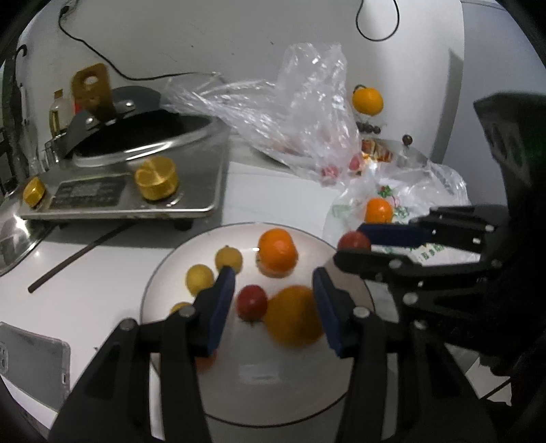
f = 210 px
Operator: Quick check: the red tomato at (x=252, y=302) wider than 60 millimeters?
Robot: No
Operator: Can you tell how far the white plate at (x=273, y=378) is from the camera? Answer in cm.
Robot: Seen from the camera, the white plate at (x=273, y=378) lies at a depth of 11.3 centimeters.
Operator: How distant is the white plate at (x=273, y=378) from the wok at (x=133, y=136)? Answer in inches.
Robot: As the crow flies, the wok at (x=133, y=136) to the white plate at (x=273, y=378) is 12.7 inches.
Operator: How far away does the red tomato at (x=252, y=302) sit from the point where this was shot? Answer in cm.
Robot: The red tomato at (x=252, y=302) has a depth from the camera of 13.8 centimeters.
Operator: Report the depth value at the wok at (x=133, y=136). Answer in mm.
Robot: Looking through the camera, the wok at (x=133, y=136) is about 231 millimeters away.
